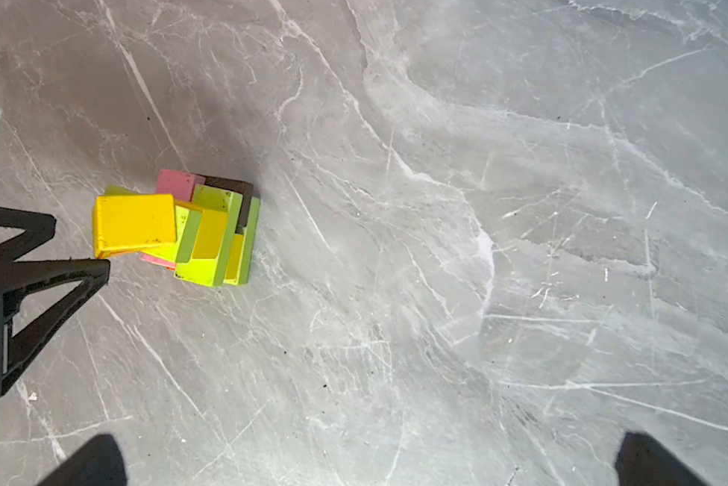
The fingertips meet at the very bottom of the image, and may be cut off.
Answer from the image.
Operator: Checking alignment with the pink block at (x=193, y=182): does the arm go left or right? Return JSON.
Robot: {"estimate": "left"}
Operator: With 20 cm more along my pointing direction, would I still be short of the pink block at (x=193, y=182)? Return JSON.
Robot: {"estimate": true}
